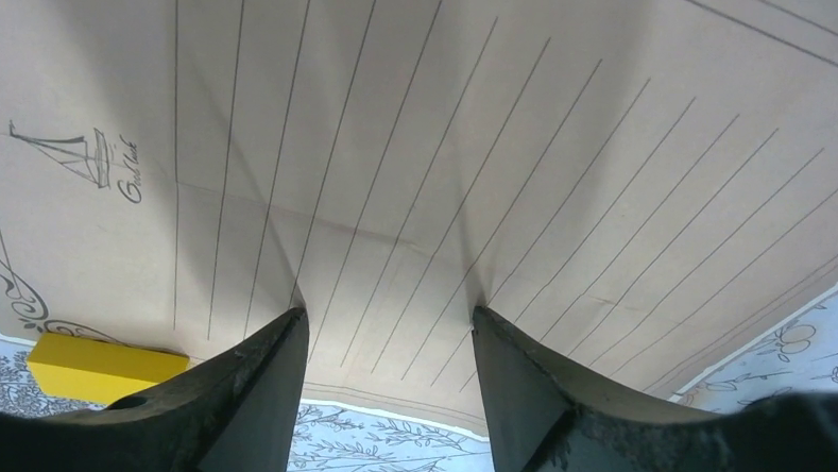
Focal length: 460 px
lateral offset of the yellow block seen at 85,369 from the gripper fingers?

left by 10.3 cm

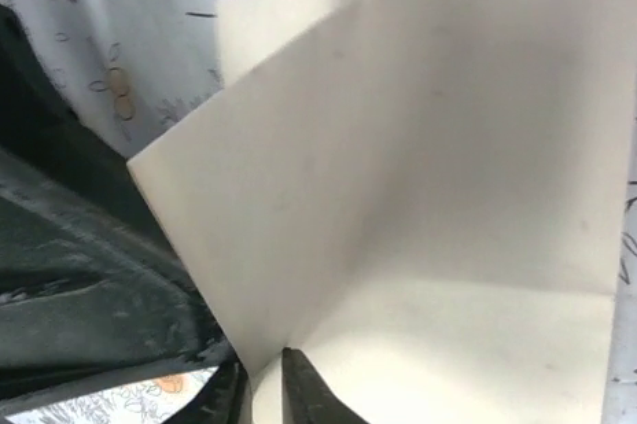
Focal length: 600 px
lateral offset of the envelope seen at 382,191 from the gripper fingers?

right by 2.7 cm

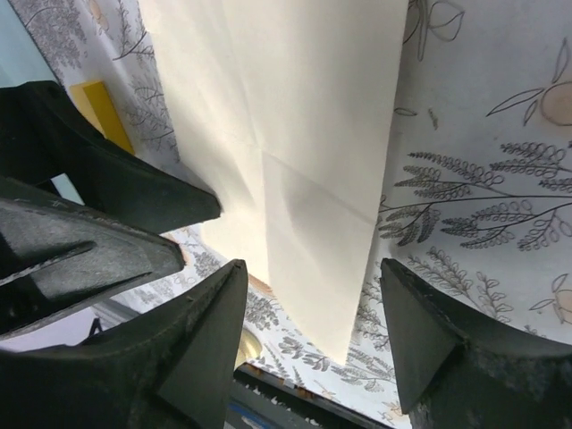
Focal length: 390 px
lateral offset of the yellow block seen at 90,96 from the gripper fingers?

left by 13.6 cm

